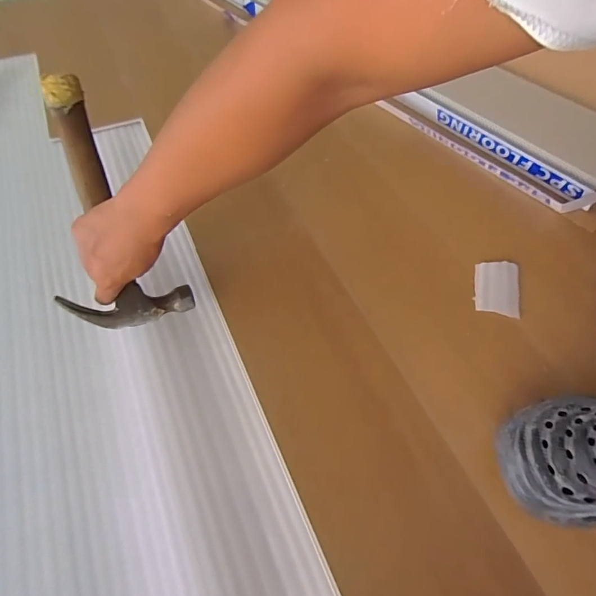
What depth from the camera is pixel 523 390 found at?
0.58 meters

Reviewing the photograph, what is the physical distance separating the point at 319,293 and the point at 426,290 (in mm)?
217

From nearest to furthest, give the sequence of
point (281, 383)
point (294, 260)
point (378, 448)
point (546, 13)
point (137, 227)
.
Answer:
point (546, 13), point (137, 227), point (378, 448), point (281, 383), point (294, 260)

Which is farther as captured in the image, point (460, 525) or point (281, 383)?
point (281, 383)

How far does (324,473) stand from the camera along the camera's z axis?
445 mm

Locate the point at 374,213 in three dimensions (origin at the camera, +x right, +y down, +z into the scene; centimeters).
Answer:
(13.2, -14.7, 69.3)

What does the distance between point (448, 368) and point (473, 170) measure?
340 mm

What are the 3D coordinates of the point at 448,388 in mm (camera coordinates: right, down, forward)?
(228, 136, 603)

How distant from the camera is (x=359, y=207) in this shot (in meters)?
0.69

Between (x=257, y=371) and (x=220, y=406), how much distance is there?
6.5cm

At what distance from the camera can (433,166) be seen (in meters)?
0.68

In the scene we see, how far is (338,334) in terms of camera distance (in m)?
0.55

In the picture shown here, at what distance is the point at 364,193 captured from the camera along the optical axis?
0.69m

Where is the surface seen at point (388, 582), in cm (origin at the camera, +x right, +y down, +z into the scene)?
(8.0, 25.1, 35.3)

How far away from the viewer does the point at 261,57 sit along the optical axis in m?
0.23

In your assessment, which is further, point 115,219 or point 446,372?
point 446,372

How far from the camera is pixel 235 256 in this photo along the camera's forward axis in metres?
0.57

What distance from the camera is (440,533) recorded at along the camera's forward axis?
386 mm

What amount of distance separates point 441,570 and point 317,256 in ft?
1.34

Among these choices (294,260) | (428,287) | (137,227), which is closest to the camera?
(137,227)

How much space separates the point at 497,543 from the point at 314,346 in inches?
11.27

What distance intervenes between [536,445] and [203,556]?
1.134ft

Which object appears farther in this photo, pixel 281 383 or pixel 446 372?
pixel 446 372
